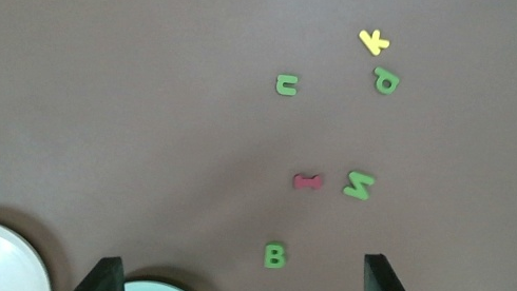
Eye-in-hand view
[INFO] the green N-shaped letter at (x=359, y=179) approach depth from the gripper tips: 13 inches
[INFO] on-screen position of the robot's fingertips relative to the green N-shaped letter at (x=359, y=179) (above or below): below
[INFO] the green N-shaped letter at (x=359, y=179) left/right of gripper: right
